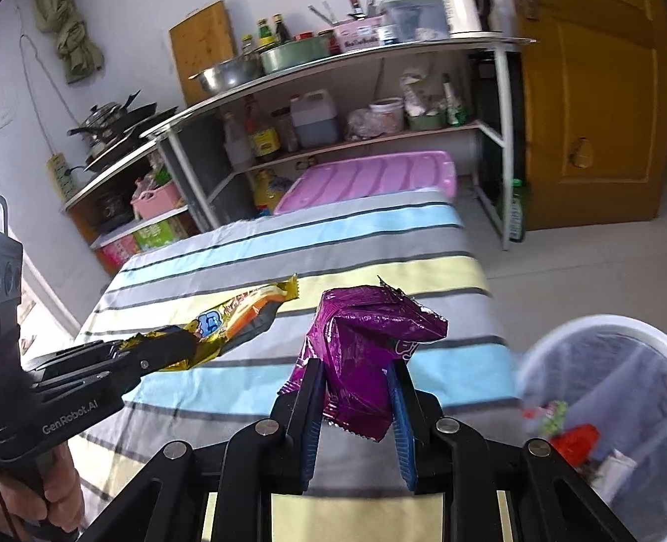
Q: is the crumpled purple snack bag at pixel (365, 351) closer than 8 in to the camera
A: yes
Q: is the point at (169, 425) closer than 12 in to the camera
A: yes
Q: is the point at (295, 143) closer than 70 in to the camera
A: yes
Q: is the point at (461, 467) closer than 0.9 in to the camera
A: no
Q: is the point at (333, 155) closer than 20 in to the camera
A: no
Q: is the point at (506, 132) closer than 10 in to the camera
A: no
